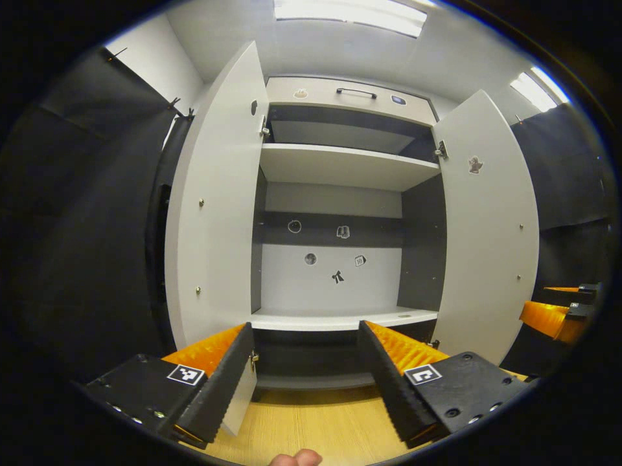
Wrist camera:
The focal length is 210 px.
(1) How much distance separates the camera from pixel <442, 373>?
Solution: roughly 5.9cm
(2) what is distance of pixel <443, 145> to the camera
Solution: roughly 40.3cm
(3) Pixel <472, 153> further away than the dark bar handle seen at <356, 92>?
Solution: no
